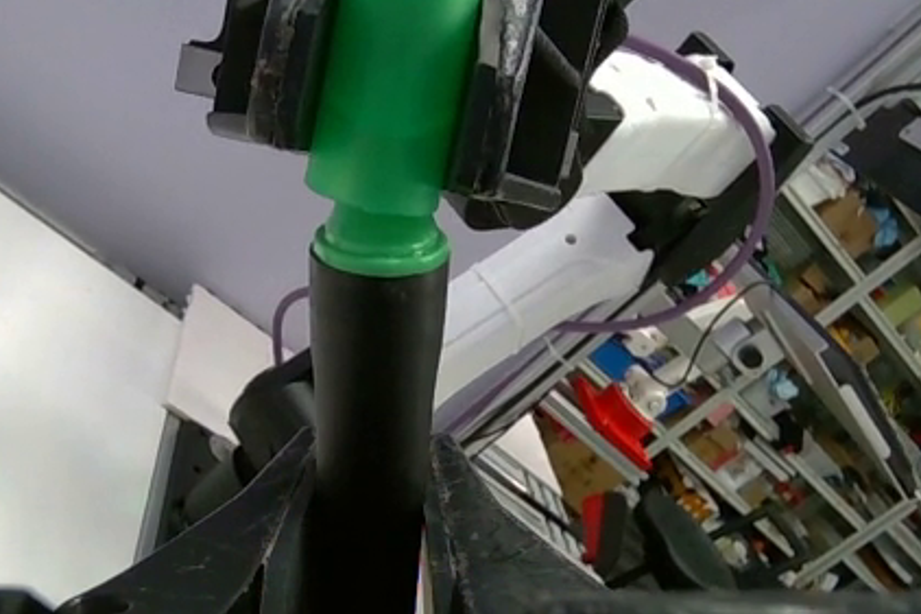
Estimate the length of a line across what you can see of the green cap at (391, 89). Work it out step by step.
True size: about 1.5 cm
Opposite edges: (324, 80), (462, 99)
Apparent size = sqrt((462 - 324)^2 + (99 - 80)^2) = 139 px
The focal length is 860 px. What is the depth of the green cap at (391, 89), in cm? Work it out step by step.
Distance from the camera = focal length * true size / apparent size = 860 * 1.5 / 139 = 9.3 cm
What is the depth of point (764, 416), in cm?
422.5
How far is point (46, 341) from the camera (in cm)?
56.5
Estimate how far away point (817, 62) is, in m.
0.719
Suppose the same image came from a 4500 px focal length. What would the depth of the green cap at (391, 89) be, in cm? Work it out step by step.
Distance from the camera = focal length * true size / apparent size = 4500 * 1.5 / 139 = 48.6 cm
